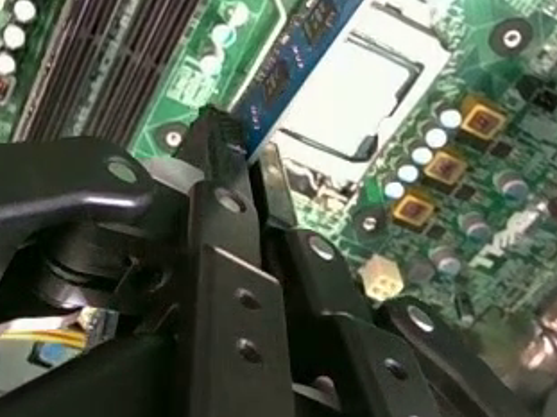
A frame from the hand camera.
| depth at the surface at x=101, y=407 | 3.0 inches |
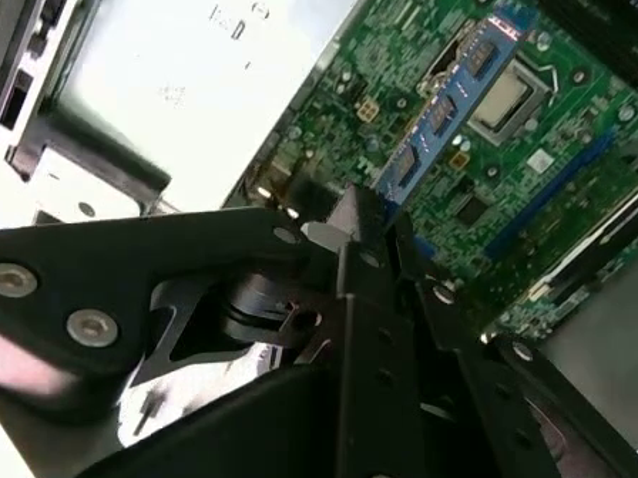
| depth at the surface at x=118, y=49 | 8.5 inches |
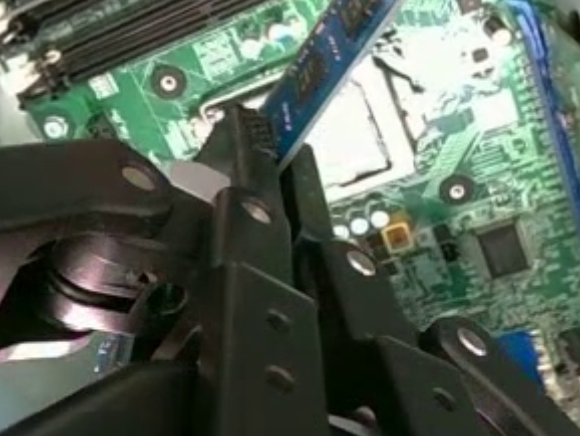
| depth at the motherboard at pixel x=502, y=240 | 11.5 inches |
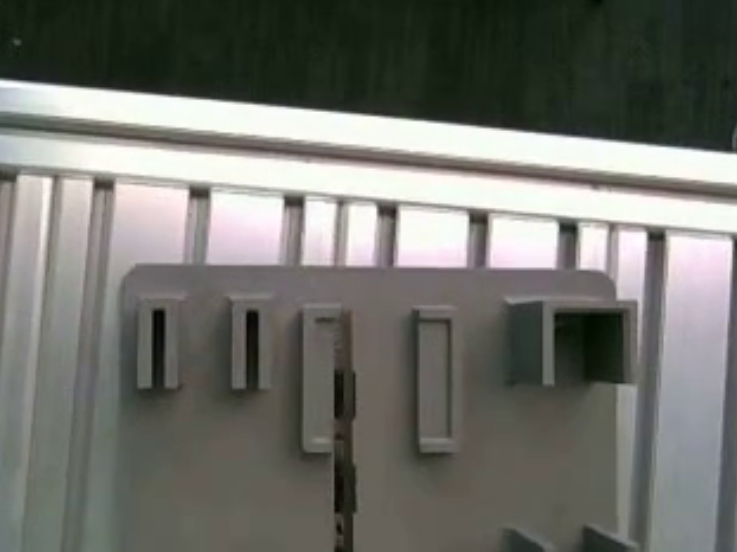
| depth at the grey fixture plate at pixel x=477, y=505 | 15.4 inches |
